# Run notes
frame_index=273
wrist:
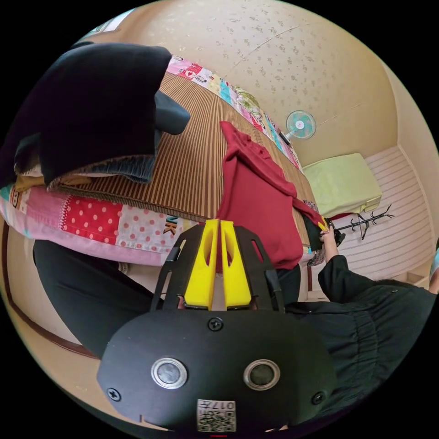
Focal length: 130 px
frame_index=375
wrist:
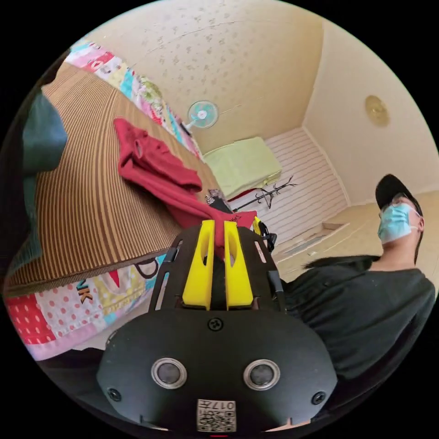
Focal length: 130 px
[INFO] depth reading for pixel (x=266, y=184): 2.815 metres.
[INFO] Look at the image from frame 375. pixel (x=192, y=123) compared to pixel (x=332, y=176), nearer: Pixel (x=192, y=123).
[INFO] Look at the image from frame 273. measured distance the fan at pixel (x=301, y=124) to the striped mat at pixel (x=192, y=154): 1.746 metres.
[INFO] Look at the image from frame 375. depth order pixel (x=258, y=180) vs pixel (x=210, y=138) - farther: Pixel (x=258, y=180).
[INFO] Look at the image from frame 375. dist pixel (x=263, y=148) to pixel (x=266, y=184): 0.851 metres.
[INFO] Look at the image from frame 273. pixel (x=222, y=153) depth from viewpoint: 0.459 metres.
